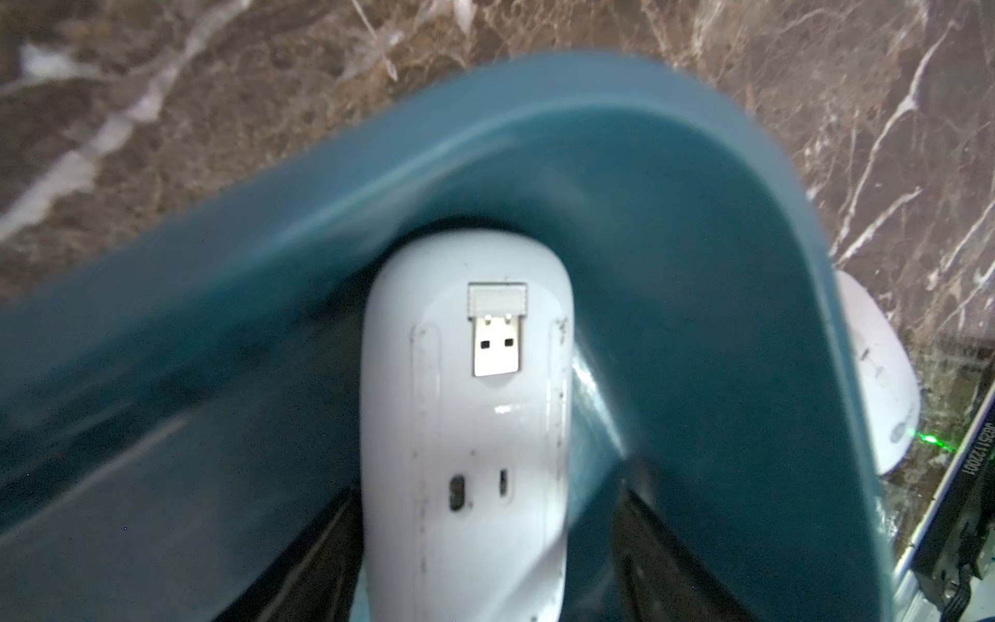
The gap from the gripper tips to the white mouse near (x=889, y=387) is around 6.9 inches.
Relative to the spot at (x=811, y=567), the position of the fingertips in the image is higher.
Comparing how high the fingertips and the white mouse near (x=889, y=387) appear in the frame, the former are lower.
